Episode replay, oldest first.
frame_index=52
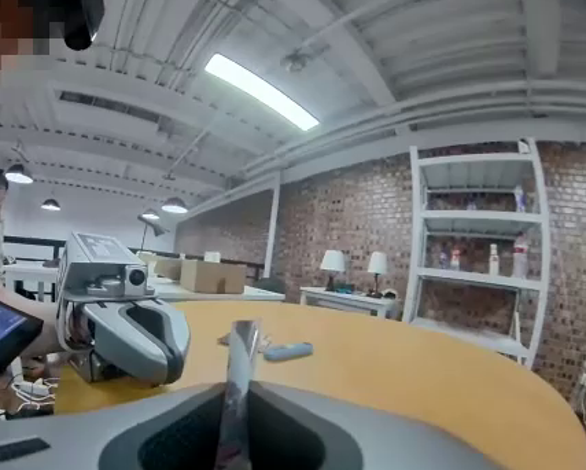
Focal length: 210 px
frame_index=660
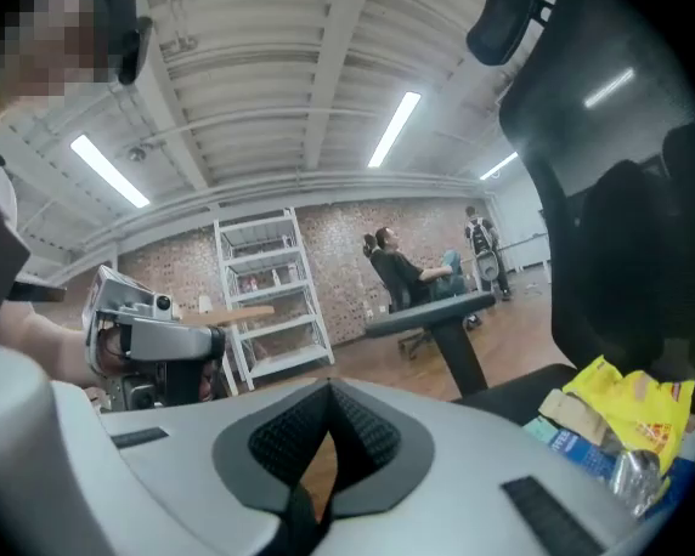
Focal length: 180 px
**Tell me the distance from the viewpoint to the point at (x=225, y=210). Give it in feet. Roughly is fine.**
8 feet

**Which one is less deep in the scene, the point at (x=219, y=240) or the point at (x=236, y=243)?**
the point at (x=219, y=240)

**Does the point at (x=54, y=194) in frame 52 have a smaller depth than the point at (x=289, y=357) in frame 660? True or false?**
false

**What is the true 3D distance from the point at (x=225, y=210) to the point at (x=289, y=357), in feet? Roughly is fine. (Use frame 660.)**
8 feet

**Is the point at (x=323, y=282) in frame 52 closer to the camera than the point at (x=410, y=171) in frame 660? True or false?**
true

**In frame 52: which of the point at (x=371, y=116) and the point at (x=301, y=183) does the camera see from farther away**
the point at (x=301, y=183)

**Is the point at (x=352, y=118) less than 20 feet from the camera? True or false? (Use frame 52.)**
true

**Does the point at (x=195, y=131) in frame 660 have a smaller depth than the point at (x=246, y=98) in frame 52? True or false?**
true

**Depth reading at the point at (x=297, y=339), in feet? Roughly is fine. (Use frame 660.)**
8 feet

